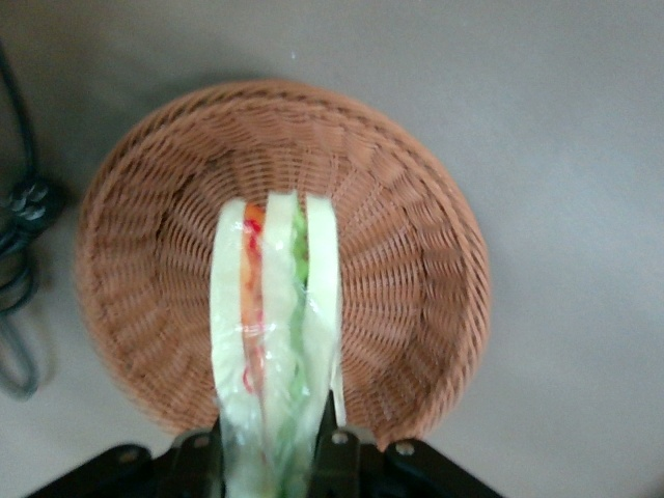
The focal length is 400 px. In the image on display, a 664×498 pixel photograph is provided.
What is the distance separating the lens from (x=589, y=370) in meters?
0.328

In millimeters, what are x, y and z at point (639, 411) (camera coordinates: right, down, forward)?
(254, 131, 334)

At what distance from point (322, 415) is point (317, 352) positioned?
0.020 m

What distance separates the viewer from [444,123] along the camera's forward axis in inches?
11.10

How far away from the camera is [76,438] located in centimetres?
41.4

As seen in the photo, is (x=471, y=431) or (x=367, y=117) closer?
(x=367, y=117)

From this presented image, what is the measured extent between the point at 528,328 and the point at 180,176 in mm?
296

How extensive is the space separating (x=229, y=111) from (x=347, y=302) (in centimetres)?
16.0

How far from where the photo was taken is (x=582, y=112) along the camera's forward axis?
0.270 meters

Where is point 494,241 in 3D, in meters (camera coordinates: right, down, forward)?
(0.121, -0.010, 0.303)

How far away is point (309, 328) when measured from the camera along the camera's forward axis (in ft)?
0.440

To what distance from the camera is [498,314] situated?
32.1 centimetres

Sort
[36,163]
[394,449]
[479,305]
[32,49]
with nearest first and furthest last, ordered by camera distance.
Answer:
[394,449] → [479,305] → [32,49] → [36,163]

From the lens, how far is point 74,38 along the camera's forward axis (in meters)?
0.291

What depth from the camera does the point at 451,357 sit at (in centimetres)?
28.3

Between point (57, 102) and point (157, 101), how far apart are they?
81 millimetres

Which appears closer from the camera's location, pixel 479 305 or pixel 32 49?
pixel 479 305

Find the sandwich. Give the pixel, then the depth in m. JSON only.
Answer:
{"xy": [275, 311], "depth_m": 0.132}

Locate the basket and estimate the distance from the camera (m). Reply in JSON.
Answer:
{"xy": [415, 270], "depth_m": 0.305}
